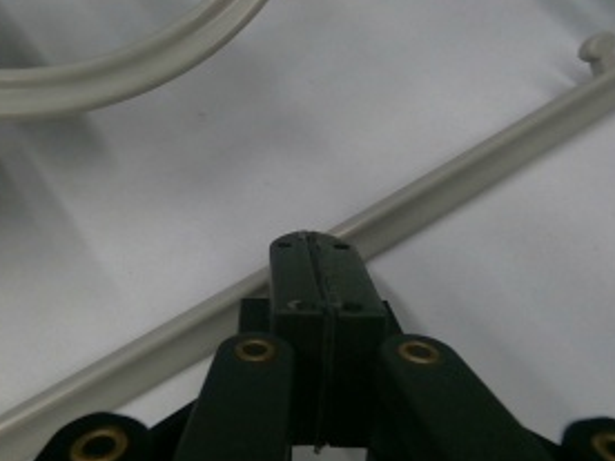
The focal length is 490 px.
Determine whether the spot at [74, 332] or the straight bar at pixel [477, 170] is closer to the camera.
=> spot at [74, 332]
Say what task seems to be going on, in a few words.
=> Possibly gripping a plastic clothes hanger
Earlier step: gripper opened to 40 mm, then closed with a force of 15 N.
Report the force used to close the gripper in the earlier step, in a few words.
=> 15 N
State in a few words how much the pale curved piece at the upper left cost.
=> Can't tell from the photo
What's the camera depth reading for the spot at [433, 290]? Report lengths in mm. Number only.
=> 119
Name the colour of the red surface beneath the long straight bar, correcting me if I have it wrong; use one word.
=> White
